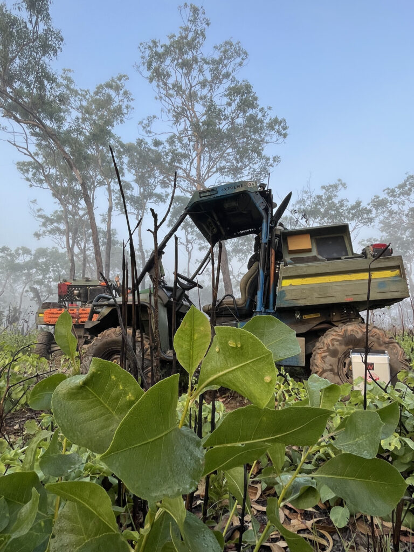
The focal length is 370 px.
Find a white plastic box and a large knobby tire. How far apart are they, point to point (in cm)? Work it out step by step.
White plastic box: at (372, 366), depth ≈ 215.7 cm
Large knobby tire: at (342, 347), depth ≈ 281.9 cm
Gap across the image ≈ 6.8 cm
Depth gap = 281.9 - 215.7 = 66.2 cm
Straight-line distance = √(gap across the image² + depth gap²) = √(6.8² + 66.2²) = 66.5 cm
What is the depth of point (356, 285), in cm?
299.4
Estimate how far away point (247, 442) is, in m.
0.623
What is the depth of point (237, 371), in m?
0.617
